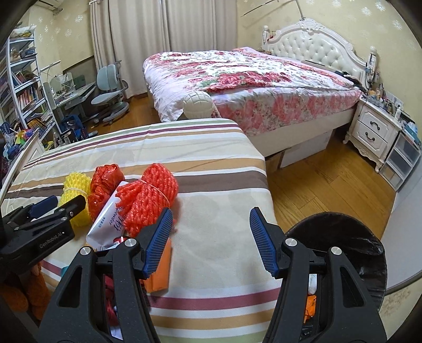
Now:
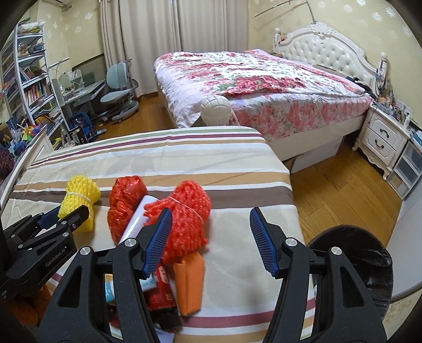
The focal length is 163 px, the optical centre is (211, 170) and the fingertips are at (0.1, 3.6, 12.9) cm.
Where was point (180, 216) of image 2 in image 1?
[145, 194]
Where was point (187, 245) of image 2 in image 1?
[150, 221]
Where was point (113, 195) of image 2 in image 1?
[93, 182]
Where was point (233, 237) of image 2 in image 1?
[201, 219]
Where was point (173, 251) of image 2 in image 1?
[137, 226]
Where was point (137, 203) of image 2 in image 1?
[113, 189]
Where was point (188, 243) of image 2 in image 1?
[151, 219]
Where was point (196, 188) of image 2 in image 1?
[161, 169]
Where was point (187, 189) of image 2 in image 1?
[153, 170]
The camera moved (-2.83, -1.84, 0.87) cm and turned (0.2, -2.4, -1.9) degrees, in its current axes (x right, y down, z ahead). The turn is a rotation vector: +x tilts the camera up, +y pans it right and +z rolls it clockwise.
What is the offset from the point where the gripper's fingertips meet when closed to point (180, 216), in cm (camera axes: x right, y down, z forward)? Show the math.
In image 1: (145, 194)
Lens distortion: too large to triangulate
Depth by eye ≈ 13.3 cm
Right of the camera ≈ -2.6 cm
Down from the camera ≈ 3.9 cm
Offset = (right, down, depth) − fingertips = (-2.6, 3.9, 13.3) − (0.1, 3.6, 12.9) = (-2.7, 0.3, 0.4) cm
If I closed now, would that point be between the fingertips? maybe
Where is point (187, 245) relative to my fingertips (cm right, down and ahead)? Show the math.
In image 1: (150, 221)
Lens distortion: too large to triangulate
Depth by eye ≈ 12.2 cm
Right of the camera ≈ -2.0 cm
Down from the camera ≈ 6.1 cm
Offset = (right, down, depth) − fingertips = (-2.0, 6.1, 12.2) − (0.1, 3.6, 12.9) = (-2.1, 2.5, -0.7) cm
If I closed now, would that point be between the fingertips? no
